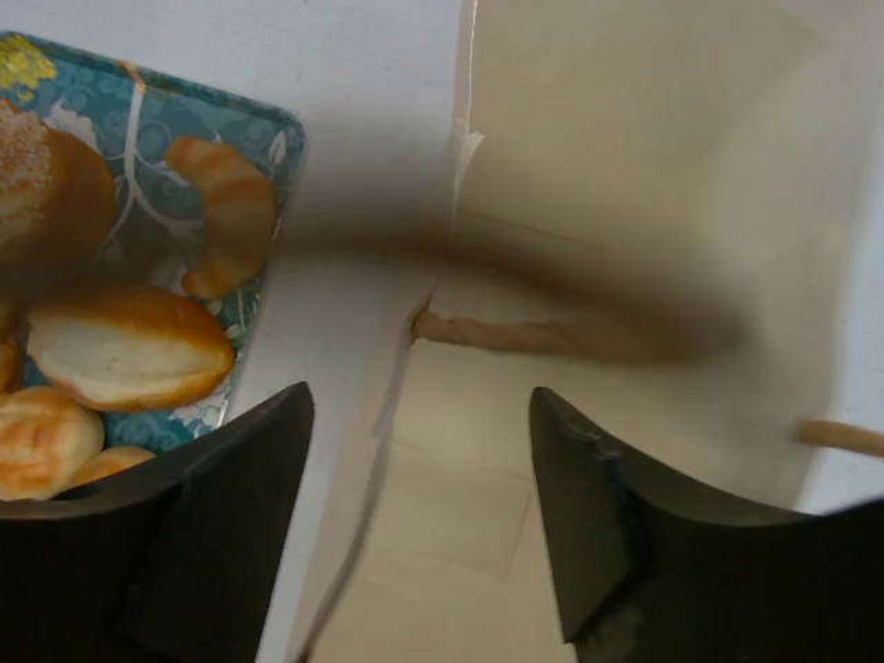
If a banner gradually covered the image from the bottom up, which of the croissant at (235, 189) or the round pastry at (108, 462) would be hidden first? the round pastry
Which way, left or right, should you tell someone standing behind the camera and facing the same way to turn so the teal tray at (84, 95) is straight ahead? left
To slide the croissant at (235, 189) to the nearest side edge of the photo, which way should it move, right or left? left
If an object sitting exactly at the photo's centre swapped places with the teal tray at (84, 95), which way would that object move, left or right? left
